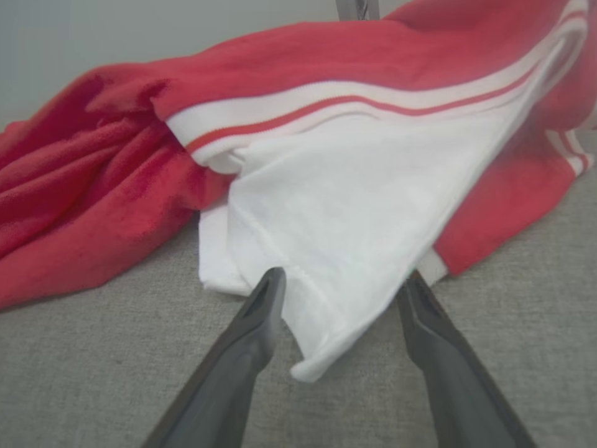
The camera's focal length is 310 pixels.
Find the distance between pixel <408, 90> and the camera.
~4.7 inches
Please identify which of pixel <230, 387> and pixel <27, 279> is nearest the camera.
pixel <230, 387>
Tell me the distance between the camera and pixel <108, 413>.
~4.5 inches
